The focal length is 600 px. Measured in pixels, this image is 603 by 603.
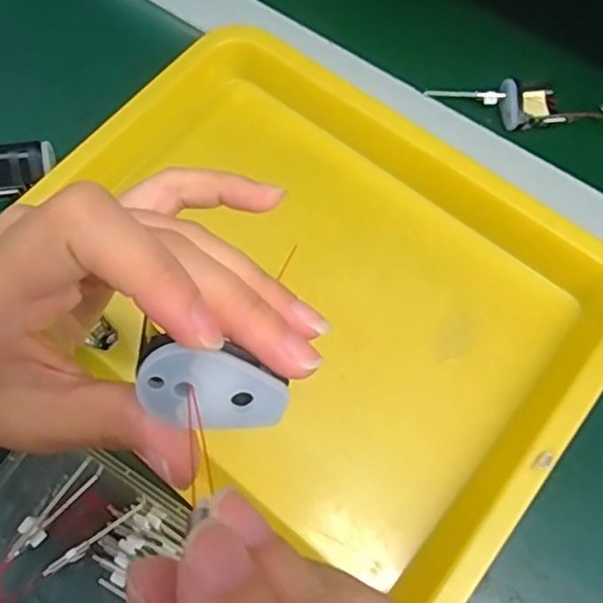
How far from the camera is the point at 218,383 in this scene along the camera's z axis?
5.46 inches

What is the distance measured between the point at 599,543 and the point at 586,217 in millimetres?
200

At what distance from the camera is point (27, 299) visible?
0.431 feet

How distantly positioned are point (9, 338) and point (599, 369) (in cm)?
30.3

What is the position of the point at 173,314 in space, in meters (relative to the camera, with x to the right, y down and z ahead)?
(-0.027, 0.003, 0.127)

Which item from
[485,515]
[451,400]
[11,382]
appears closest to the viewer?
[11,382]

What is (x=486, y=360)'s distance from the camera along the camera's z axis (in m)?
0.368

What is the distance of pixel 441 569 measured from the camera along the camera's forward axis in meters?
0.302

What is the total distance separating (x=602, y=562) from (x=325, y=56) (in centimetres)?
37.1

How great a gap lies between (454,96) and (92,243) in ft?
1.243

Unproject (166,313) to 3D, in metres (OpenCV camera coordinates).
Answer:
(-0.029, 0.003, 0.126)

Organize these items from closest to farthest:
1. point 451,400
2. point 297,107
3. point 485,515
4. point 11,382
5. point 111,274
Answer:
point 111,274 < point 11,382 < point 485,515 < point 451,400 < point 297,107

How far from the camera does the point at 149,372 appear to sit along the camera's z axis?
134 mm

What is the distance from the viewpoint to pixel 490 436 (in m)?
0.349

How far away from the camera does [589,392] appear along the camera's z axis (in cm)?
33.1

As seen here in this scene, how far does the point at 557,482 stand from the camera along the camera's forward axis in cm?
34.8

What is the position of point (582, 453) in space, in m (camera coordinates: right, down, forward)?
(0.157, 0.085, 0.354)

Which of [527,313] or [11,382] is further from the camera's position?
[527,313]

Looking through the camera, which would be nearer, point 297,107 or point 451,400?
point 451,400

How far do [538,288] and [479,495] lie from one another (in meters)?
0.133

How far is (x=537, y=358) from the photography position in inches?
14.25

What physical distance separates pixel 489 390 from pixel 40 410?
0.275 metres

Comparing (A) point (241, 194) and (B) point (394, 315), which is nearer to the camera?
(A) point (241, 194)
